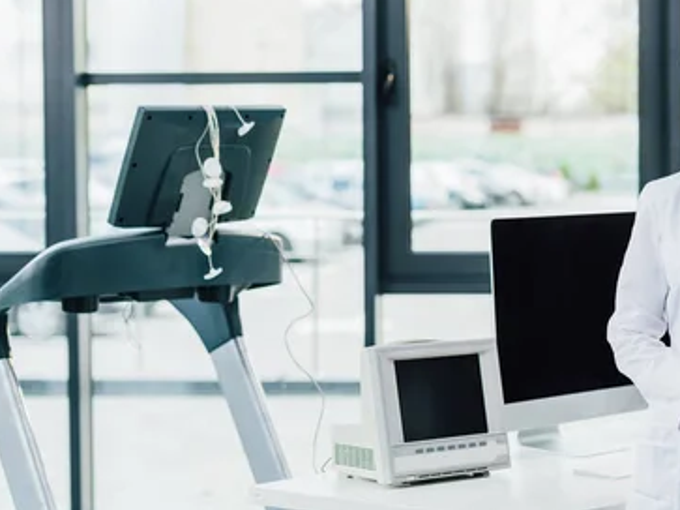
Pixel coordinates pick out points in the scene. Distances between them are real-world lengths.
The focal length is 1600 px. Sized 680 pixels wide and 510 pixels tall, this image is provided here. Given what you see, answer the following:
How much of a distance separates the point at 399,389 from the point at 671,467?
46cm

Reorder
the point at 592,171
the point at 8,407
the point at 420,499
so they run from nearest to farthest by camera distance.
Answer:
the point at 420,499
the point at 8,407
the point at 592,171

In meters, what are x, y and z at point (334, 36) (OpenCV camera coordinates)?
(-0.02, -0.66, 4.81)

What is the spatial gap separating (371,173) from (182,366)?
88cm

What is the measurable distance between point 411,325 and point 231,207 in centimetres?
171

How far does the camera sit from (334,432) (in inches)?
105

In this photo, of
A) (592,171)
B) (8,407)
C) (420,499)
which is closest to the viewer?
(420,499)

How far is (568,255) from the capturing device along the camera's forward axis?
123 inches

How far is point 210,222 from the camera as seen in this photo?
3309mm

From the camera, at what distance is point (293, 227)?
490cm

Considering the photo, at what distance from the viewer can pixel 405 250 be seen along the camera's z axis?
4824 mm

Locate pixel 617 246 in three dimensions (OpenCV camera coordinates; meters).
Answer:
(0.56, -0.02, 3.21)

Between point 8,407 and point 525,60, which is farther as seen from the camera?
point 525,60

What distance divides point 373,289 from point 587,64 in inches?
36.3

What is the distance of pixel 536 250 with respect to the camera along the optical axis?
10.1 feet

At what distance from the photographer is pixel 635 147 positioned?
473 cm

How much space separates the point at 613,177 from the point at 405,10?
80 centimetres

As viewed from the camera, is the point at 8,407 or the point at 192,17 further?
the point at 192,17

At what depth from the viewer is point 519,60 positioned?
4.78 meters

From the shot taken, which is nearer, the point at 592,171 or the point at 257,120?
the point at 257,120

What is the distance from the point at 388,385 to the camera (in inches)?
102

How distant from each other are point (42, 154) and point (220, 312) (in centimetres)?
163

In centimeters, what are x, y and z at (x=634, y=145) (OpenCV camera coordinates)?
(87, -33, 473)
